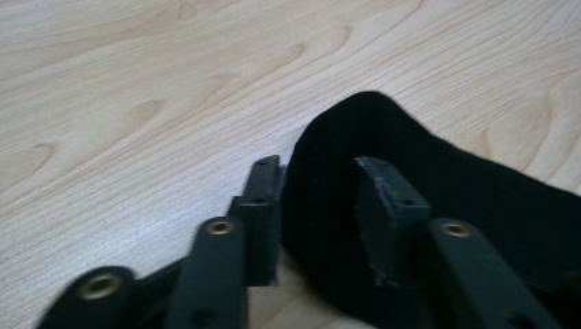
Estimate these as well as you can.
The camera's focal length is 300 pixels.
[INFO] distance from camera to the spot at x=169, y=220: 12.0 cm
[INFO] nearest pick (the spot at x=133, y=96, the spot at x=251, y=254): the spot at x=251, y=254
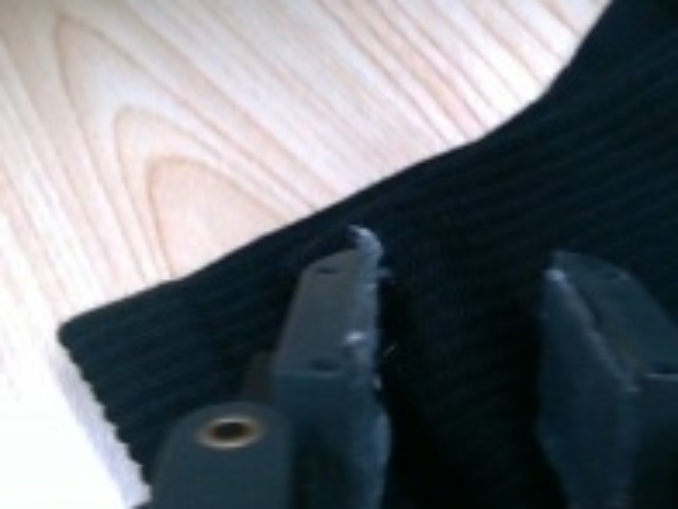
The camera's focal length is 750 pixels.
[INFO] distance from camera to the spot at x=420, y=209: 11.2 cm
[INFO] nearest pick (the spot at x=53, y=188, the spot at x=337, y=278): the spot at x=337, y=278
